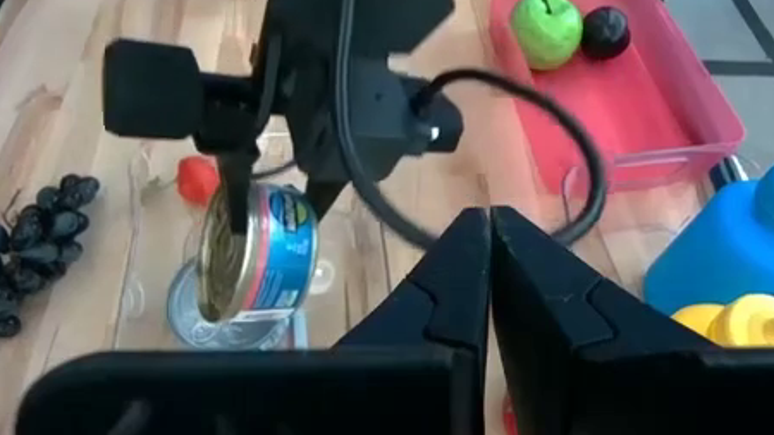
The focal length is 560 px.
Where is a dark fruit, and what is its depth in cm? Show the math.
Pixel: (604, 43)
Edge pixels: (604, 7), (604, 59)
Size in the image = 59 - 7 = 52 px
Actual size ~ 5.6 cm
Depth = focal length * actual size / size in the image = 560 * 5.6 / 52 = 60.3 cm
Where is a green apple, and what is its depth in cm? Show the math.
Pixel: (546, 19)
Edge pixels: (518, 42), (579, 14)
Size in the image = sqrt((579 - 518)**2 + (42 - 14)**2) = 67 px
Actual size ~ 7.1 cm
Depth = focal length * actual size / size in the image = 560 * 7.1 / 67 = 59.3 cm
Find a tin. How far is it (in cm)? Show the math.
Pixel: (255, 267)
Edge pixels: (257, 183), (257, 318)
Size in the image = 318 - 183 = 135 px
Actual size ~ 7.6 cm
Depth = focal length * actual size / size in the image = 560 * 7.6 / 135 = 31.5 cm
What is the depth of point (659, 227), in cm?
51.9
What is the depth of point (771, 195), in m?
0.34
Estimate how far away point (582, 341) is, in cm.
6.0
